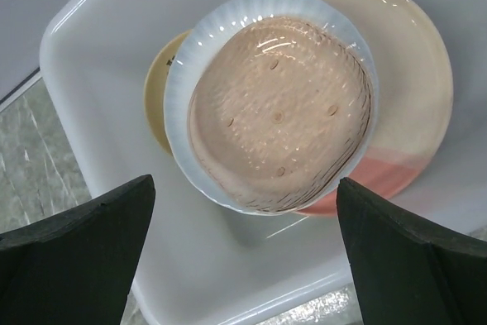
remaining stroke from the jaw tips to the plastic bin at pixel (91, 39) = 19.9 cm
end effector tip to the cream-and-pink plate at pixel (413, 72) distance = 19.3 cm
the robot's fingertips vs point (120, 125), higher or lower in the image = lower
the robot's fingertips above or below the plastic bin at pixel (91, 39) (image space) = below
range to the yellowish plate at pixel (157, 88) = 33.5 cm
